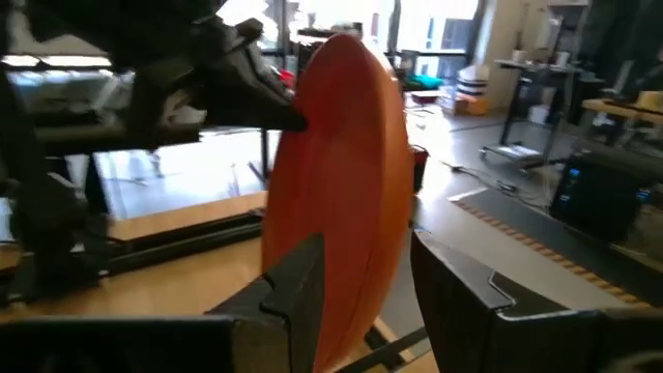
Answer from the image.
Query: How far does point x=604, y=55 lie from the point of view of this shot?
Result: Point x=604, y=55 sits about 291.9 centimeters away.
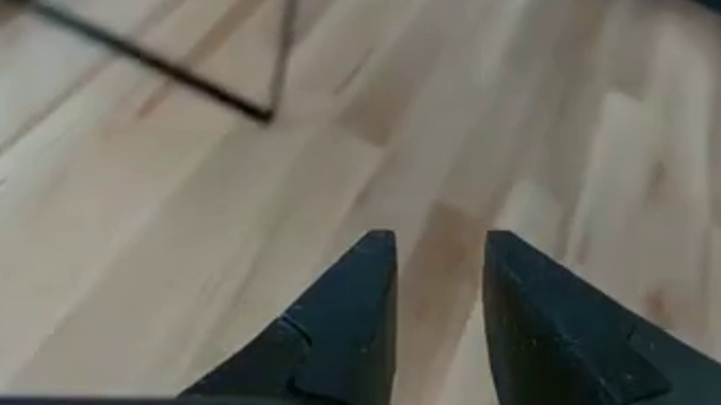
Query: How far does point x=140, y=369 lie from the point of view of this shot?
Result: Point x=140, y=369 sits about 34.0 centimeters away.
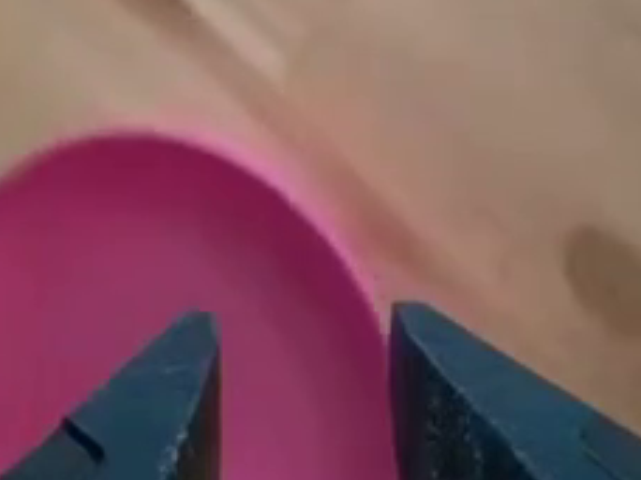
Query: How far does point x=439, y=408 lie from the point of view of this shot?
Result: Point x=439, y=408 sits about 8.5 centimeters away.
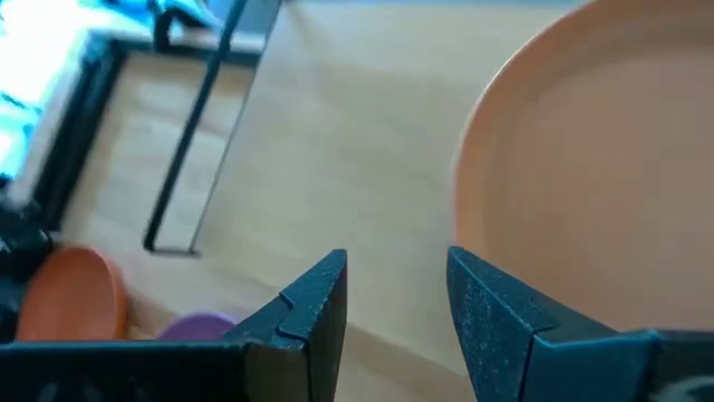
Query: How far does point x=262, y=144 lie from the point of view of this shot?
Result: Point x=262, y=144 sits about 25.0 centimeters away.
